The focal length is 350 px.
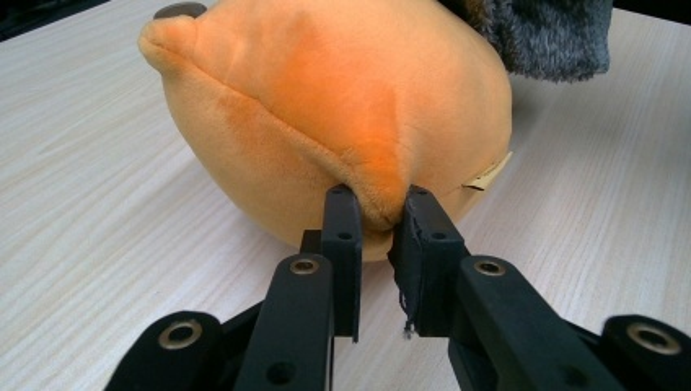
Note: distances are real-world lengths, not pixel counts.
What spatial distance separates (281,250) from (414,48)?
0.110m

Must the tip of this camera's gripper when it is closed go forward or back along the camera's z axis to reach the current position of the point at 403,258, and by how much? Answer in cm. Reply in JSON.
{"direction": "back", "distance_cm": 2.1}

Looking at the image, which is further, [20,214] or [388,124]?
[20,214]

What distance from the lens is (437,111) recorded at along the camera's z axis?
114 mm

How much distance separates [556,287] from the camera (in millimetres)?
162

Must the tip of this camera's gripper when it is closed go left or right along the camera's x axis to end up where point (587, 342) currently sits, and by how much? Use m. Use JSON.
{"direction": "right", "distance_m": 0.032}

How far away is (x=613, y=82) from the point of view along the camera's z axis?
0.262m

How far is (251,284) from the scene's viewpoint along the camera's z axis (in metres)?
0.164

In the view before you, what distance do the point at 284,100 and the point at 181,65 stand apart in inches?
1.20

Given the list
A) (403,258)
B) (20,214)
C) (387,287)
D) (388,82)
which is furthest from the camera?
(20,214)

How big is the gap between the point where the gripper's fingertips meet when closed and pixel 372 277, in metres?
0.063

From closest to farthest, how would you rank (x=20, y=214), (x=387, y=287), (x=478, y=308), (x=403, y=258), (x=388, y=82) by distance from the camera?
(x=478, y=308) < (x=403, y=258) < (x=388, y=82) < (x=387, y=287) < (x=20, y=214)

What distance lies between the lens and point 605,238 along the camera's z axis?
17.8 centimetres

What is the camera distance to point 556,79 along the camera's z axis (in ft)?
0.571

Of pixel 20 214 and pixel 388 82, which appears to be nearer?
pixel 388 82

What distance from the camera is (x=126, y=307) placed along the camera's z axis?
0.158m

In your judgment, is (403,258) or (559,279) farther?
(559,279)

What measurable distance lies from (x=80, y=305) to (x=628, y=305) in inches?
9.72

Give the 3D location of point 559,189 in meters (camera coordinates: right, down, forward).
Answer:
(0.122, -0.003, 0.198)

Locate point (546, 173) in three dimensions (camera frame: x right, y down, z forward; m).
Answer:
(0.119, -0.012, 0.206)

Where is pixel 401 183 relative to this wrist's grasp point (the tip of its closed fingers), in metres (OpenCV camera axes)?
(0.005, -0.010, -0.016)

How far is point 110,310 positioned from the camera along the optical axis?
157mm

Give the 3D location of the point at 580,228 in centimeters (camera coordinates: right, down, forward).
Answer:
(12.3, 1.8, 18.2)

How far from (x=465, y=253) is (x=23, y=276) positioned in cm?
20.3

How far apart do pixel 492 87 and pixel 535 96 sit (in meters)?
0.145

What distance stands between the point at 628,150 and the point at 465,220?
12.4 centimetres

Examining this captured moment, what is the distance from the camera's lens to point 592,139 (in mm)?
223
